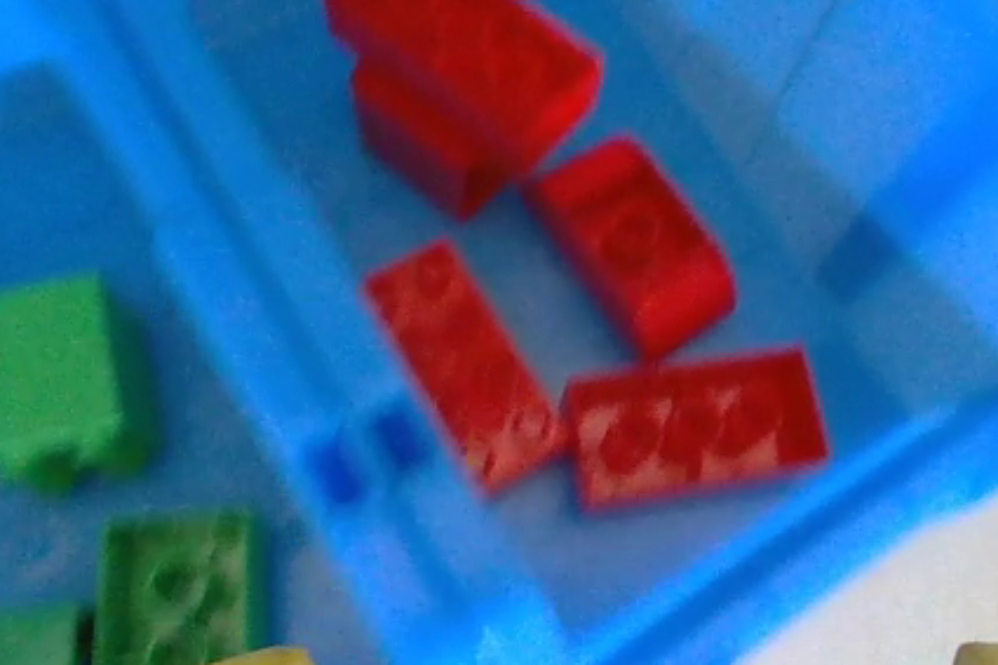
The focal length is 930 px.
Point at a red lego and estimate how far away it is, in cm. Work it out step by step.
Position in the image: (642, 247)
Edges: (579, 157), (699, 332)
Size in pixels = √((699 − 579)² + (332 − 157)²) = 212 px
Physical size ≈ 5.8 cm
Depth = focal length × physical size ÷ size in pixels = 930 × 5.8 ÷ 212 = 25.4 cm
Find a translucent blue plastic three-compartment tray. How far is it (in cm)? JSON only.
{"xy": [109, 71], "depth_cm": 14.6}
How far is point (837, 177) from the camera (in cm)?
24.4
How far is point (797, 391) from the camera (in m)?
0.241
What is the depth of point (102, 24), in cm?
14.8
